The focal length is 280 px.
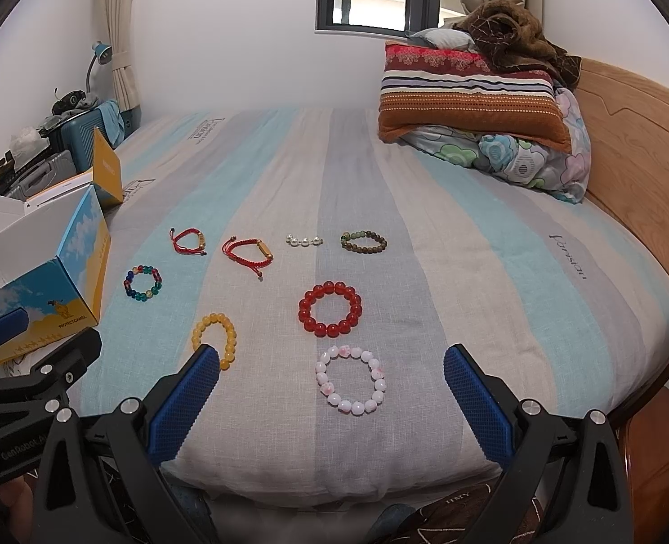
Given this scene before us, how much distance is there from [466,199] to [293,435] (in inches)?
23.41

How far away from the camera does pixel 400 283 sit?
14.17 inches

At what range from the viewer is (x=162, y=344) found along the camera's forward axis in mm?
266

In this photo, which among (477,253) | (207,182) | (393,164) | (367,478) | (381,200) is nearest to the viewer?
(367,478)

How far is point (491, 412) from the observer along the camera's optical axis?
6.8cm

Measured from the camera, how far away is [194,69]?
96.8 centimetres

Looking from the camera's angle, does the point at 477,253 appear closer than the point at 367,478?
No

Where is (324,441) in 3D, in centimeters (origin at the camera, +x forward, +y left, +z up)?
(21.4, 0.9, -15.1)

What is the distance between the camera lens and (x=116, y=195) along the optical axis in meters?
0.484

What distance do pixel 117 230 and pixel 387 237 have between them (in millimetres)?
524

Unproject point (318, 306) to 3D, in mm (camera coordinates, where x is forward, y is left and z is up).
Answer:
(327, 19, -40)

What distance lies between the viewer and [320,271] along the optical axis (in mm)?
367

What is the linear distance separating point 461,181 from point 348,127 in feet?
1.689

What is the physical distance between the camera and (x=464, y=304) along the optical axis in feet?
1.094

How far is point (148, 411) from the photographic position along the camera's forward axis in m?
0.061

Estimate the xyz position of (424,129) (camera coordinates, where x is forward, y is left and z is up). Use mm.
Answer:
(814, -305, 482)

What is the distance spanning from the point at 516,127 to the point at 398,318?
74.0 cm

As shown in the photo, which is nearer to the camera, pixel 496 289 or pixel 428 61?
pixel 496 289

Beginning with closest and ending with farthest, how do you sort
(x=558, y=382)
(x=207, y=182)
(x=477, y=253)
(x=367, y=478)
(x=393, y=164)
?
(x=367, y=478) → (x=558, y=382) → (x=477, y=253) → (x=207, y=182) → (x=393, y=164)

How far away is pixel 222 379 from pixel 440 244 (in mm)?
373

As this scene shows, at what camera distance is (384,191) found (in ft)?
1.879

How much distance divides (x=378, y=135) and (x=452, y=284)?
0.764m

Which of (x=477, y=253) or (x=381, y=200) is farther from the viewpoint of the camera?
(x=381, y=200)
